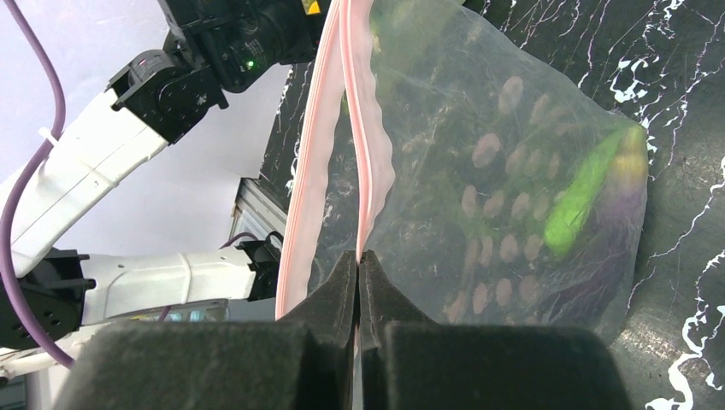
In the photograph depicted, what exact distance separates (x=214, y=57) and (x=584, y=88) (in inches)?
14.10

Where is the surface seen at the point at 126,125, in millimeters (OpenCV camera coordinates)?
(-209, -73, 324)

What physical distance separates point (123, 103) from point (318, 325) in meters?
0.322

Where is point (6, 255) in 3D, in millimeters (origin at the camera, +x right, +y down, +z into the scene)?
(-299, 39, 308)

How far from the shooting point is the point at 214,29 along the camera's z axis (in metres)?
0.321

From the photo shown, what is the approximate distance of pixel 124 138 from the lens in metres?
0.327

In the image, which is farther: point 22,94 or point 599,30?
point 22,94

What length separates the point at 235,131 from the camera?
770mm

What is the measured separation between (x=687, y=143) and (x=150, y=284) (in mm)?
554

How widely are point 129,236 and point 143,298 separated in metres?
0.376

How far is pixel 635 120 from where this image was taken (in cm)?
33.8

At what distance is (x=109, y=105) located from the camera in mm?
317

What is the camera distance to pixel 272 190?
77.0 cm

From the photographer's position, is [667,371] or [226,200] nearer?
[667,371]

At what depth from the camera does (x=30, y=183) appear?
0.313 meters

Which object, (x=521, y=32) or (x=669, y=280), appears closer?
(x=669, y=280)

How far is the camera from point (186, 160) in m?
0.735
